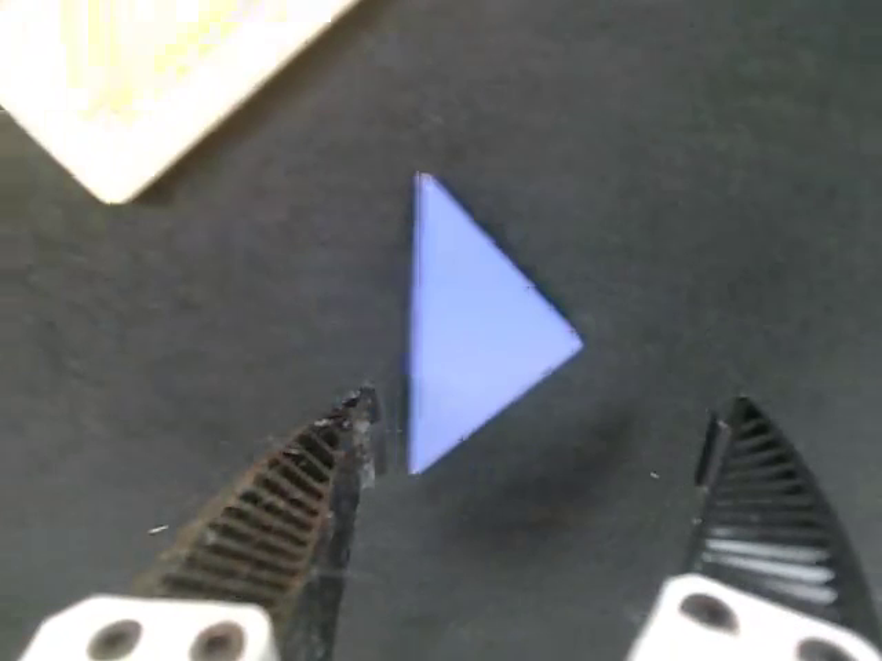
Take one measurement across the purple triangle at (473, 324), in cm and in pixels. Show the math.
Actual size: about 3.7 cm
Edges: (408, 323), (573, 328)
Size in pixels = sqrt((573 - 408)^2 + (328 - 323)^2) = 165 px
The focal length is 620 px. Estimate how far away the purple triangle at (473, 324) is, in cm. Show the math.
Depth = focal length * actual size / size in pixels = 620 * 3.7 / 165 = 13.9 cm
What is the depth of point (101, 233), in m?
0.124
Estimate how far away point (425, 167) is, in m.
0.122
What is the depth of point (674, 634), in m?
0.072
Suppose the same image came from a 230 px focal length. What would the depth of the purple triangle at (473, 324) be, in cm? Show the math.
Depth = focal length * actual size / size in pixels = 230 * 3.7 / 165 = 5.2 cm
